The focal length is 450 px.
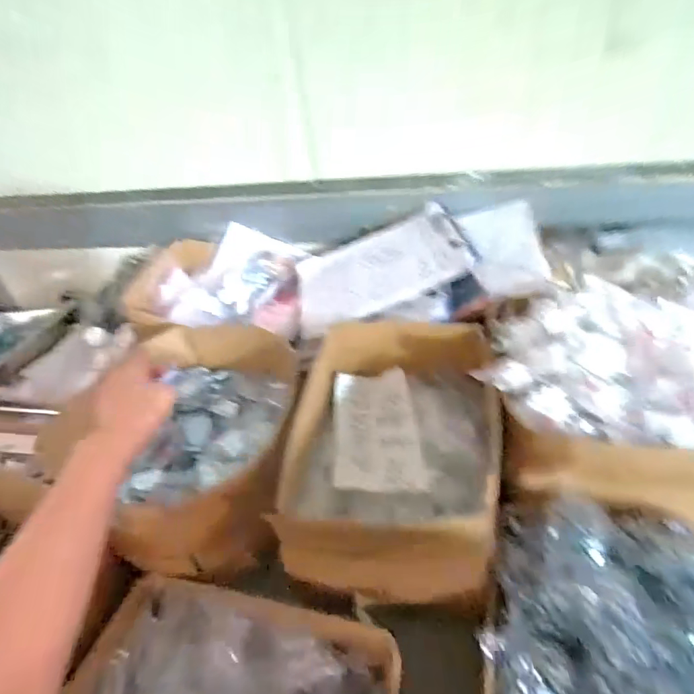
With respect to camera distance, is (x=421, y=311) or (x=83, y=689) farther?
(x=421, y=311)

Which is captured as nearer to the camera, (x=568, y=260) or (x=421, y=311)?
(x=421, y=311)

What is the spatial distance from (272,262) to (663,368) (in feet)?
2.33

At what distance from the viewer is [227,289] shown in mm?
949

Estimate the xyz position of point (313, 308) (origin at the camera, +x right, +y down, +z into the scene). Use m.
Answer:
(-0.060, -0.068, 0.795)

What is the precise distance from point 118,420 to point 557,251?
86.9 centimetres

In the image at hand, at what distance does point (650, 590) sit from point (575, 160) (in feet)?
2.27

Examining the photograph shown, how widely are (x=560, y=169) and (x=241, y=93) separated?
0.75 meters

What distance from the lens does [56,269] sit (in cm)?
114.5

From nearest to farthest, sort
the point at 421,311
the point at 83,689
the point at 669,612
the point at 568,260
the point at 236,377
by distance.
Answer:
1. the point at 669,612
2. the point at 83,689
3. the point at 421,311
4. the point at 236,377
5. the point at 568,260

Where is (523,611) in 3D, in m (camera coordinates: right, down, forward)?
(0.183, 0.274, 0.469)

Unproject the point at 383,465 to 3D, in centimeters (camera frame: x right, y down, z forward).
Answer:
(5.2, 16.8, 64.6)

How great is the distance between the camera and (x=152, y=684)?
47.6 centimetres

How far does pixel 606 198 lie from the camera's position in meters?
0.88

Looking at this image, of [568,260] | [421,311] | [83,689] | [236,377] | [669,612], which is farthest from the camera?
[568,260]

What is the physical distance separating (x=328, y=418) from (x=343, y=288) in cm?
23.5

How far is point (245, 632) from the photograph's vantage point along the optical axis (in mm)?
518

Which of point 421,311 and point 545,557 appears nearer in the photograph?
point 545,557

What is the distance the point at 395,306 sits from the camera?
0.72m

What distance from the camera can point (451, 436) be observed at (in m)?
0.66

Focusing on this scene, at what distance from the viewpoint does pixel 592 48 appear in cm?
71.7

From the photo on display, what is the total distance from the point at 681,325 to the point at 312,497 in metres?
0.51

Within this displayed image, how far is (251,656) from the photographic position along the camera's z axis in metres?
0.51
